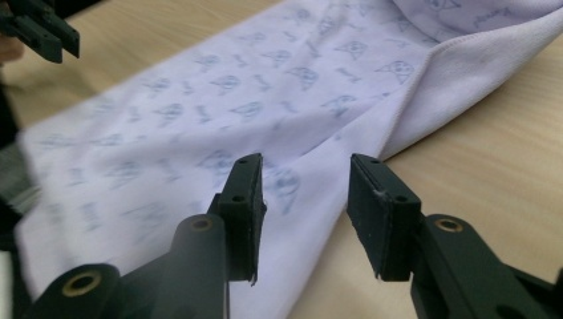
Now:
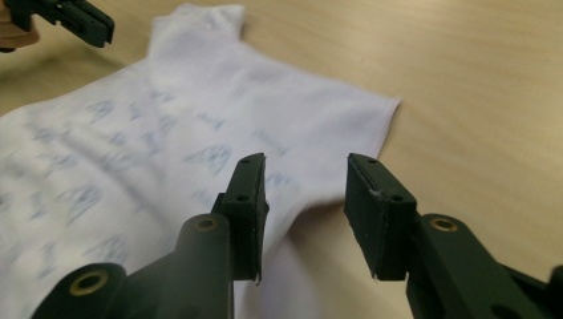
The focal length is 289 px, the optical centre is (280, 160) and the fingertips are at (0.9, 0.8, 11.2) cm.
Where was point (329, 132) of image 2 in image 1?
[339, 133]
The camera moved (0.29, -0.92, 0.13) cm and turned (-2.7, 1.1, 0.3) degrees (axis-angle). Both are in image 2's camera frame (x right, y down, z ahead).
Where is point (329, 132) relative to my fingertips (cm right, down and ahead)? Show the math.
Same point in image 1: (339, 133)
Lens distortion: small
Corrected for the turn = (339, 133) rotated by (2.7, -1.1, -0.3) degrees = (333, 119)
Disparity in y = 119 − 132 = -13 px
Pixels from centre = 119 − 160 = -41 px
Depth = (focal length × move down − pixels from centre × move ahead) ÷ disparity = (289 × (-0.92) − (-41) × 0.13) ÷ (-13) = (-265.88 − (-5.33)) ÷ (-13) = -260.55 ÷ (-13) = 20.0 cm
Right of the camera = (x − centre x) × depth ÷ focal length = (329 − 280) × 20.0 ÷ 289 = 3.4 cm
Down from the camera = (y − centre y) × depth ÷ focal length = (132 − 160) × 20.0 ÷ 289 = -1.9 cm
From the fingertips = (right, down, depth) − fingertips = (3.4, -1.9, 20.0) − (0.9, 0.8, 11.2) = (2.5, -2.7, 8.8) cm
Between the fingers? no
